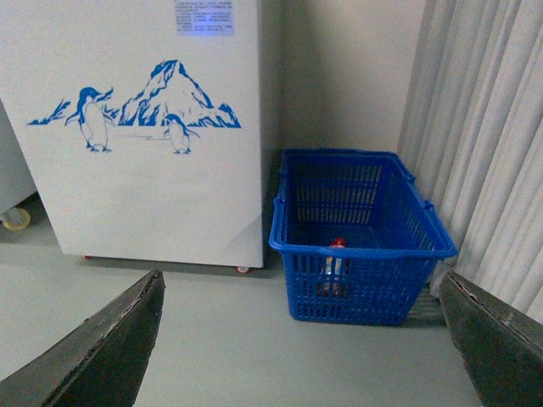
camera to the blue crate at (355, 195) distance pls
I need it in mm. 981 mm
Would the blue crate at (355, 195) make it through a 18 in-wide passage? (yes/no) yes
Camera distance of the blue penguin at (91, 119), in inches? 25.9 in
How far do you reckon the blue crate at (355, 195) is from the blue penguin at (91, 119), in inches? 27.2 in
